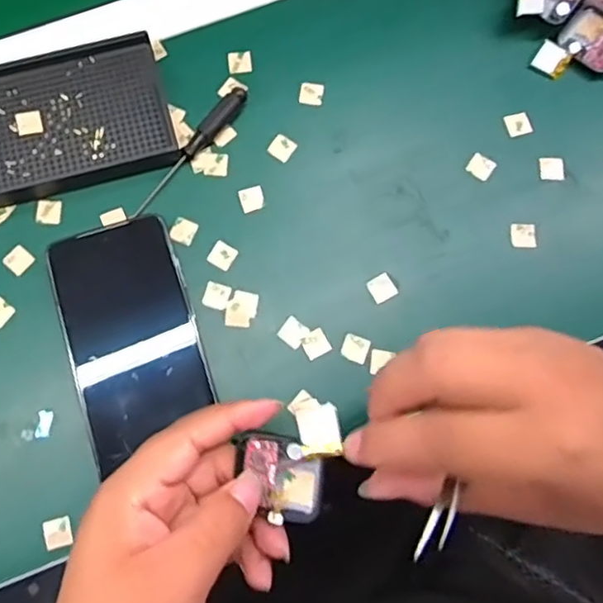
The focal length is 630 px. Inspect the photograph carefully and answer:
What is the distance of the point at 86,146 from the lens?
390 millimetres

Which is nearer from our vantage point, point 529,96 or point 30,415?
point 30,415

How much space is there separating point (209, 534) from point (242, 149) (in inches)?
9.79

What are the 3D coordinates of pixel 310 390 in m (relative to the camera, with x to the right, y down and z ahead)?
(0.005, 0.054, 0.393)

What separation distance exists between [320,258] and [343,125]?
0.094 m

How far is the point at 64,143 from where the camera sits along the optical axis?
0.389m

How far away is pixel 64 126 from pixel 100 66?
0.049 meters

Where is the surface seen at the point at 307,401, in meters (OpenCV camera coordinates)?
(0.003, 0.061, 0.391)

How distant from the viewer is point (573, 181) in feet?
1.429

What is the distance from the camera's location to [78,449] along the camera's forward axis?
0.364 meters

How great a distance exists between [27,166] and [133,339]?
0.437 ft

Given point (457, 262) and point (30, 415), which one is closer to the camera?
point (30, 415)

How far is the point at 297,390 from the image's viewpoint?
1.288 feet

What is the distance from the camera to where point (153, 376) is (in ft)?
1.213

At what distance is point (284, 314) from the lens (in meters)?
0.399

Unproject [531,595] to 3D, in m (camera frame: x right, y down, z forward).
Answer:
(0.134, 0.173, 0.402)

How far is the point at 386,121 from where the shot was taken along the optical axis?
1.409 ft

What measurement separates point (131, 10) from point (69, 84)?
3.26 inches

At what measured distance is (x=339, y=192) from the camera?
41.9 cm

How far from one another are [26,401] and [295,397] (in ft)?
0.539

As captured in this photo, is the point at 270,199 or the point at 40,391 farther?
the point at 270,199
